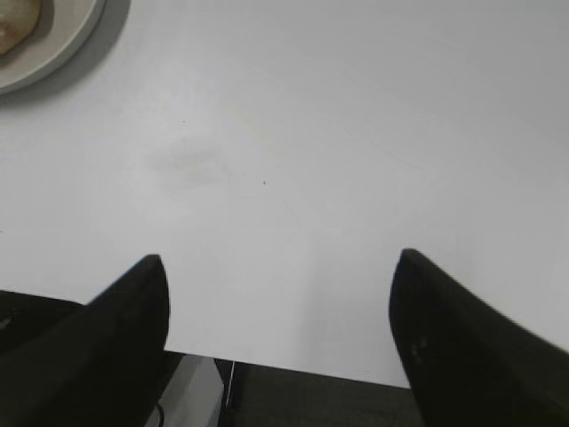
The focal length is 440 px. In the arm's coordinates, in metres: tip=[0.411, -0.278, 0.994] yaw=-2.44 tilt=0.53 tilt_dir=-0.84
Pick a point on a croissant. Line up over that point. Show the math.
Croissant: pixel (13, 23)
Where the gripper would land: (281, 260)
Error right in the image ≈ -0.191 m
Error up in the image ≈ 0.172 m
Image right, in the arm's axes = (cos(yaw), sin(yaw)) = (cos(-2.44), sin(-2.44)) = (-0.764, -0.645)
Image up, in the arm's axes = (-sin(yaw), cos(yaw)) = (0.645, -0.764)
Move = error right · image right + error up · image up = -0.191 · (-0.764, -0.645) + 0.172 · (0.645, -0.764) = (0.257, -0.008) m
Goal = tip + move = (0.411, -0.278) + (0.257, -0.008) = (0.668, -0.286) m
Length of the move = √(0.257² + (-0.008)²) = 0.257 m
Already lined up (within 0.02 m)? 0.257 ≥ 0.02, so no
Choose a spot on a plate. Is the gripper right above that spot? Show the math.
Plate: pixel (62, 45)
Where the gripper would land: (281, 260)
Error right in the image ≈ -0.150 m
Error up in the image ≈ 0.150 m
Image right, in the arm's axes = (cos(yaw), sin(yaw)) = (cos(-2.44), sin(-2.44)) = (-0.764, -0.645)
Image up, in the arm's axes = (-sin(yaw), cos(yaw)) = (0.645, -0.764)
Move = error right · image right + error up · image up = -0.150 · (-0.764, -0.645) + 0.150 · (0.645, -0.764) = (0.211, -0.018) m
Goal = tip + move = (0.411, -0.278) + (0.211, -0.018) = (0.622, -0.296) m
Length of the move = √(0.211² + (-0.018)²) = 0.212 m
Lined up (within 0.02 m)? 0.212 ≥ 0.02, so no
